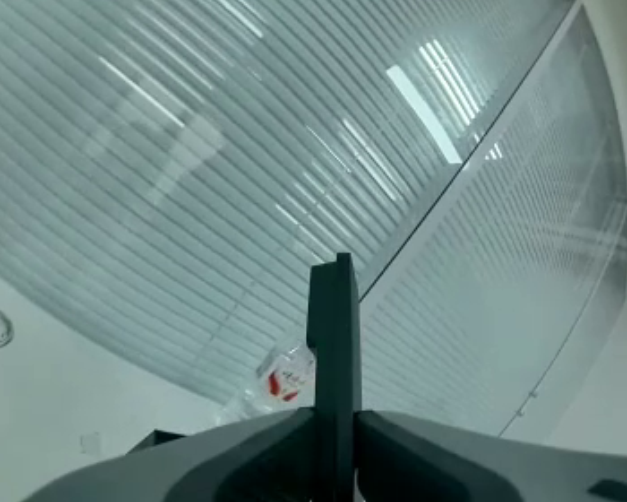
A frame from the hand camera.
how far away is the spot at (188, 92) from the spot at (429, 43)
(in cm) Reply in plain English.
Roughly 42.3 centimeters.
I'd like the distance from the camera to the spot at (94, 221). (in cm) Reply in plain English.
I'd estimate 32.9 centimeters.
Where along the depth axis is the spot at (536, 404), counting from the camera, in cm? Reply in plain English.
95.1 centimeters or so.
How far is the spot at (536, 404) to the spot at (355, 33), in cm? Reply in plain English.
About 160.1 centimeters, straight-line.
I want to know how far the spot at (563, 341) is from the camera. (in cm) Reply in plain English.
Its depth is about 92.1 centimeters.
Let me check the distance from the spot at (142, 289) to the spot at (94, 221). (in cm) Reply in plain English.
Approximately 12.2 centimeters.
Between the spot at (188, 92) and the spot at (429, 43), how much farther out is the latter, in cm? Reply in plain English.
Just about 8.7 centimeters.
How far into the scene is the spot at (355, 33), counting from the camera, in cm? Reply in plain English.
The spot at (355, 33) sits about 37.7 centimeters away.
